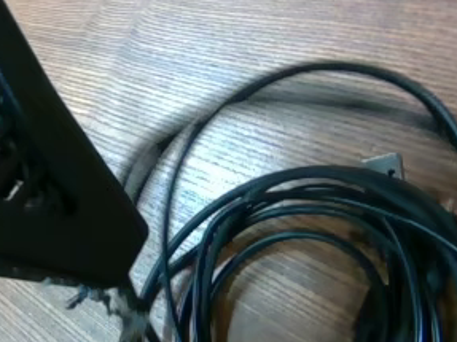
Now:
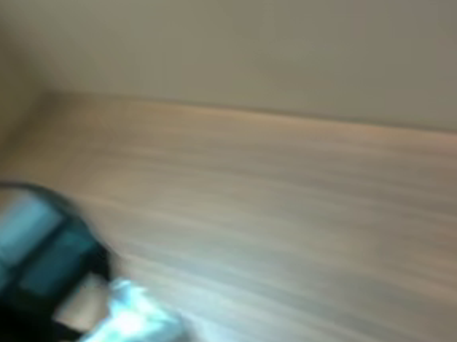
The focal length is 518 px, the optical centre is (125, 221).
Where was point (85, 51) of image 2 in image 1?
out of view
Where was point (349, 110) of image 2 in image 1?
out of view
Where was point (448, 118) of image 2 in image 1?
out of view
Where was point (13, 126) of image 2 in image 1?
out of view
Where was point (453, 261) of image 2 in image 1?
out of view
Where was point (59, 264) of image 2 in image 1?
out of view
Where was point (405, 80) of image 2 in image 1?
out of view
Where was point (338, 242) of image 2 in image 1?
out of view
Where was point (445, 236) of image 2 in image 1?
out of view
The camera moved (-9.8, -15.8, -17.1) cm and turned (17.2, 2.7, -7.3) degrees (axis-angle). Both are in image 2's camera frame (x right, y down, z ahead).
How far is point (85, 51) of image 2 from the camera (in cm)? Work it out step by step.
Match in image 1: out of view, so can't triangulate
Estimated depth ≈ 81.9 cm
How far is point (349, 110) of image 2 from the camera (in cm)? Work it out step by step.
Match in image 1: out of view, so can't triangulate
Estimated depth ≈ 57.3 cm
